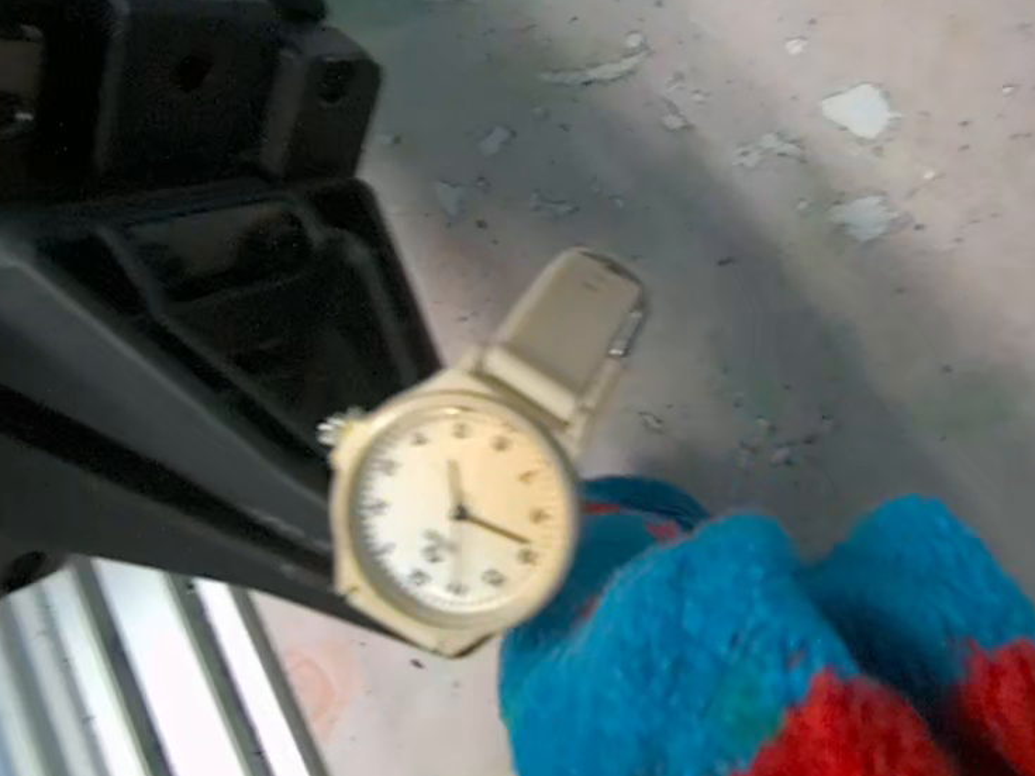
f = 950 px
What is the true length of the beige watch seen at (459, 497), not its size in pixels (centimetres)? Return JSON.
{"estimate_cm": 4.8}
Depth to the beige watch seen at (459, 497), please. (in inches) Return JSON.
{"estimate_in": 4.8}
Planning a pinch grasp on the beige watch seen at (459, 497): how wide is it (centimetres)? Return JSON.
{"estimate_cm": 2.8}
